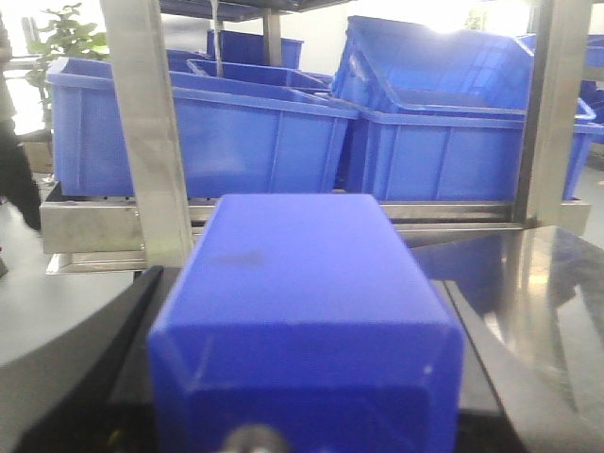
**How far into the scene is pixel (485, 66), counting from the camera? (Unit: centimeters) Roughly is fine.**
108 centimeters

**How far from pixel (230, 159) is pixel (92, 273)? (Unit: centimeters) Roughly is fine.**
26 centimeters

**At which pixel can you see a blue rectangular plastic block, and how far away, in centimeters?**
(308, 322), 7 centimeters

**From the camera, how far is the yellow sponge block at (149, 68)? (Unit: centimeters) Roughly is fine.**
not found

